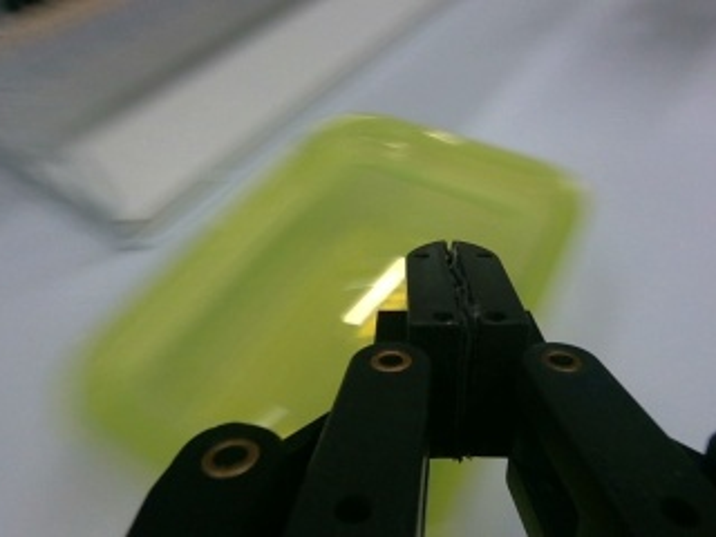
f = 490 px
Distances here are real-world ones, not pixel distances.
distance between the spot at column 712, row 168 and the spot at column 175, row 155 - 278 mm
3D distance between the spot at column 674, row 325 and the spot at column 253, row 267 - 178 mm
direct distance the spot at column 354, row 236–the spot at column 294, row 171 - 56 mm
